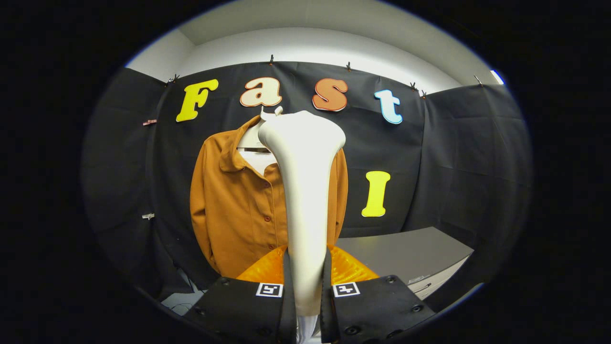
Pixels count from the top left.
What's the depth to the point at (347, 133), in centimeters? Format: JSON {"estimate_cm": 79.8}
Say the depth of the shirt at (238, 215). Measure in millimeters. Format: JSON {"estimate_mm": 360}
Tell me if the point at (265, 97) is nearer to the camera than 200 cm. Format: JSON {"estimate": true}
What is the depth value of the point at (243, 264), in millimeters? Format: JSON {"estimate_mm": 360}
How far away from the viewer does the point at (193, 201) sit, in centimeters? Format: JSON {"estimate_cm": 33.6}
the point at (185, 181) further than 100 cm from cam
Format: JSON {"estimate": false}
